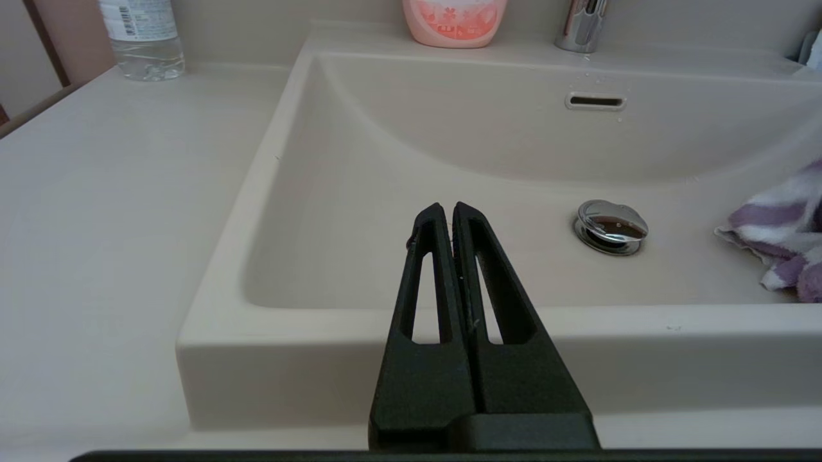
Input: Wider than 120 millimeters? I mean the drain plug. Write 1 for yes and 0 for no.
Output: 0
Input: Which is nearer in depth, the drain plug or the faucet?
Output: the drain plug
